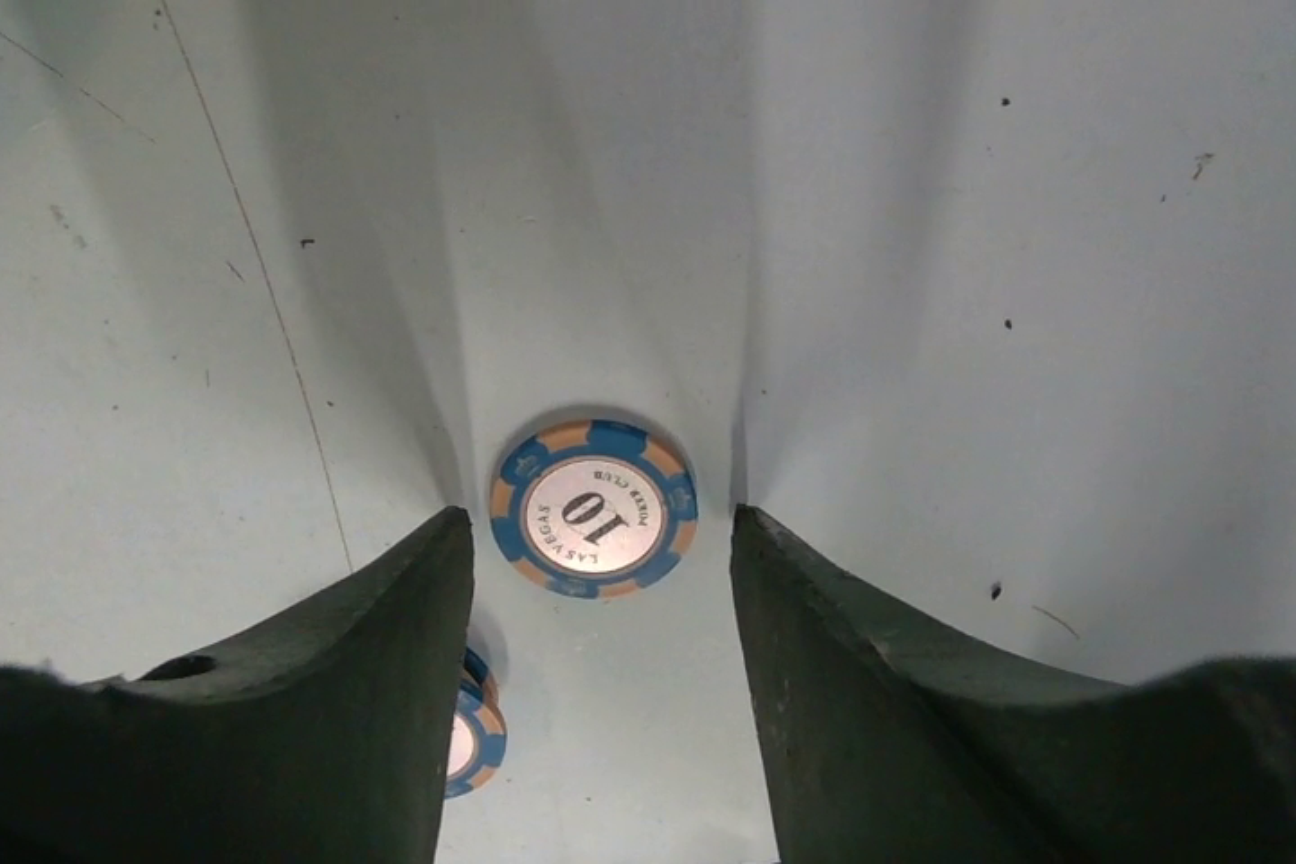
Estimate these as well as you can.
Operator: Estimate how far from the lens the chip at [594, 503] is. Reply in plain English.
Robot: Relative to the camera, the chip at [594, 503] sits at a depth of 15.0 centimeters.
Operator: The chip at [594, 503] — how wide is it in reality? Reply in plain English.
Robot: The width of the chip at [594, 503] is 3.9 centimeters.
